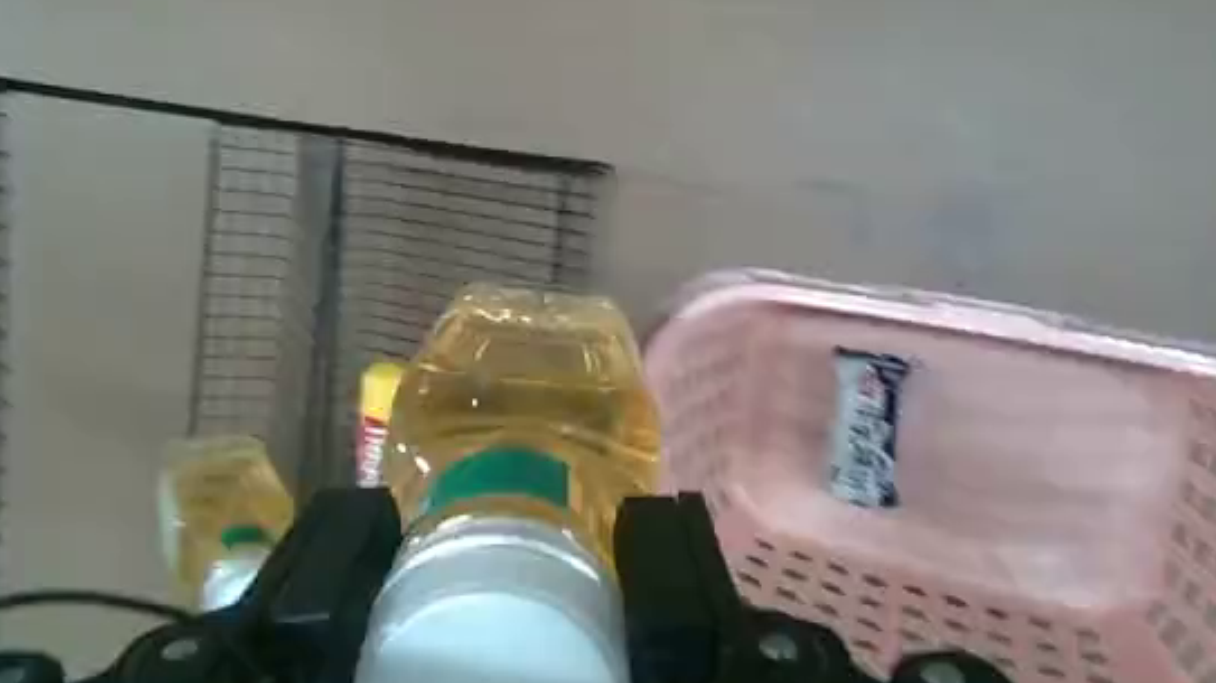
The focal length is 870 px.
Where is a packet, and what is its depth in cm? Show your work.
Pixel: (867, 428)
Opposite edges: (858, 504), (873, 354)
Apparent size = √((873 - 858)² + (504 - 354)²) = 151 px
Actual size ≈ 8.8 cm
Distance = focal length × actual size / apparent size = 870 × 8.8 / 151 = 50.7 cm
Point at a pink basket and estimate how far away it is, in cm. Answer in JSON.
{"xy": [1011, 583], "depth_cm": 49.5}
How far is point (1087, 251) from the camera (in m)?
0.481
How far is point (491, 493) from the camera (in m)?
0.130
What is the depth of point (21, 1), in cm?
79.9
